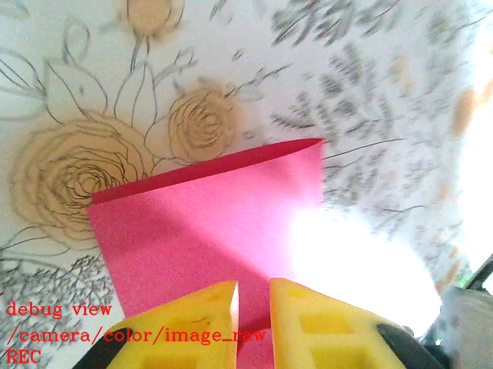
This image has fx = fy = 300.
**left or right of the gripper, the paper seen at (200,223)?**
left

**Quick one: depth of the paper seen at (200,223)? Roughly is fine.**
115 mm

